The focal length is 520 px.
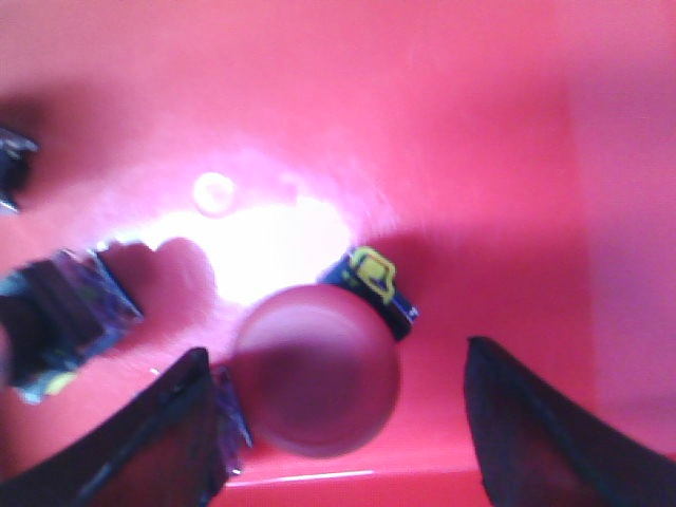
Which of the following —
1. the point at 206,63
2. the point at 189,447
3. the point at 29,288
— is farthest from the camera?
the point at 206,63

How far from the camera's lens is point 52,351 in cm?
15.9

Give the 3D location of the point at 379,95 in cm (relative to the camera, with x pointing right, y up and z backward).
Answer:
(1.5, 5.0, -17.7)

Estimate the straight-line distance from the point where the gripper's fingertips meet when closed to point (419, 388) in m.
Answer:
0.075

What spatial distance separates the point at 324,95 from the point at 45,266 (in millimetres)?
108

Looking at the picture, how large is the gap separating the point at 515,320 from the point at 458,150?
0.199 feet

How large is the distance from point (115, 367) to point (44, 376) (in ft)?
0.138

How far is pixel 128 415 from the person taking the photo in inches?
3.35

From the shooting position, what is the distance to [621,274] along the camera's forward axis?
0.170m

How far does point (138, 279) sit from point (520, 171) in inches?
5.58

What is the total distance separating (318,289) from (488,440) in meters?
0.046

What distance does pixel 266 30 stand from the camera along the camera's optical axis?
0.593ft

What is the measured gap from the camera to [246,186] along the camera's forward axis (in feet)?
0.614

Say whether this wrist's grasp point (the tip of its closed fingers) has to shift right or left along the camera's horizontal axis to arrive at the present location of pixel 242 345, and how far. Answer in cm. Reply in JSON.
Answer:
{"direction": "left", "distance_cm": 2.3}

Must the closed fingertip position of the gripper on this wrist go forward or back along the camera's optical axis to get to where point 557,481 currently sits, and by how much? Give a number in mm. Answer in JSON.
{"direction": "back", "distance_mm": 43}

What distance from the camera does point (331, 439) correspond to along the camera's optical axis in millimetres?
111

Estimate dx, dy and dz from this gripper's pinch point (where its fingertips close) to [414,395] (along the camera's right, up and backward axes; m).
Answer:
(0.025, -0.023, -0.068)

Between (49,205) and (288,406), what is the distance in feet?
0.461

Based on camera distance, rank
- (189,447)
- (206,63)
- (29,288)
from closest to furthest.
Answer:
(189,447), (29,288), (206,63)

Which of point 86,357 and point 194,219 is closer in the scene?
point 86,357

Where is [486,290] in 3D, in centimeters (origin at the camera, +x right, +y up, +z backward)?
(5.2, -1.7, -17.7)

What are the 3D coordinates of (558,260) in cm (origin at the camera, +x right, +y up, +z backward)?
(7.4, -0.6, -17.3)

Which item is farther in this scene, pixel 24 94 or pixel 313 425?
pixel 24 94

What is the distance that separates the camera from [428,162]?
6.96 inches

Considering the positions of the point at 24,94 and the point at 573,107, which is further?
the point at 24,94

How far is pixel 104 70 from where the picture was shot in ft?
0.626

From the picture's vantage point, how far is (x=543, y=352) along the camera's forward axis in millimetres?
176
